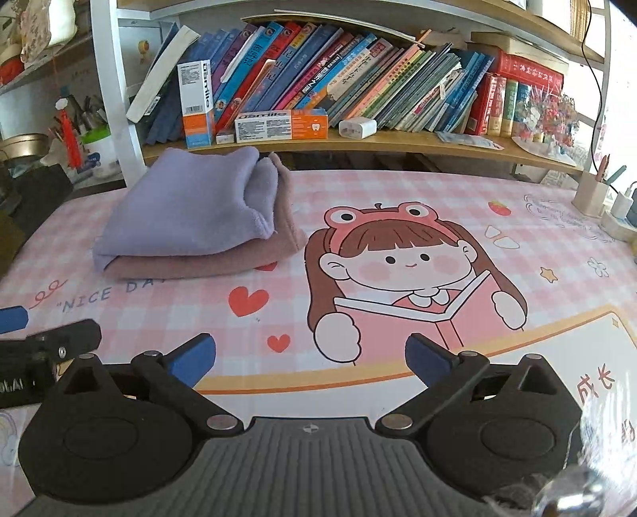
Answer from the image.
I'm wondering how far the spot at pixel (366,388) is from the lilac cloth at pixel (186,207). (Unit: cm) Return JSON. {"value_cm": 23.5}
I want to know how far the lilac cloth at pixel (186,207) is from the camera. (Unit: cm) Return JSON. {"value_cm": 27.9}
farther from camera: the spot at pixel (297,36) or the spot at pixel (249,381)? Return JSON. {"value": "spot at pixel (297,36)"}
Need depth of the wooden shelf at pixel (398,139) from the camera. (Unit: cm) Return JSON. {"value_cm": 44.2}
Does the spot at pixel (366,388) sit beyond the 25 centimetres mark from the camera? Return JSON. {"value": false}
For this image, is the spot at pixel (176,241) less than 20 centimetres away from the camera? Return JSON. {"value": false}
Between the spot at pixel (137,64) and the spot at pixel (148,195), which is nearer the lens? Return JSON. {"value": "spot at pixel (148,195)"}
